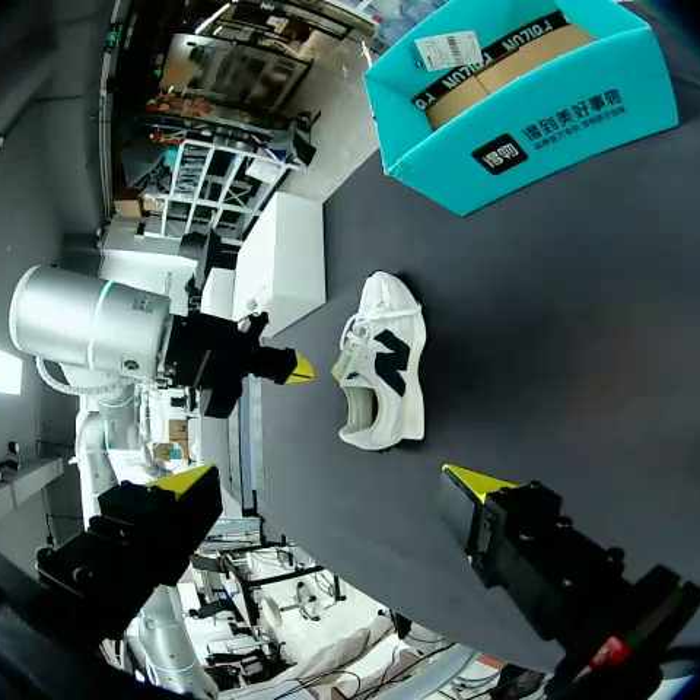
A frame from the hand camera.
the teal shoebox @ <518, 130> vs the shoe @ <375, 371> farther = The shoe.
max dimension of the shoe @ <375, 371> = 28 cm.
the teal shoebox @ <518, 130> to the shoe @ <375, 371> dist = 37 cm.
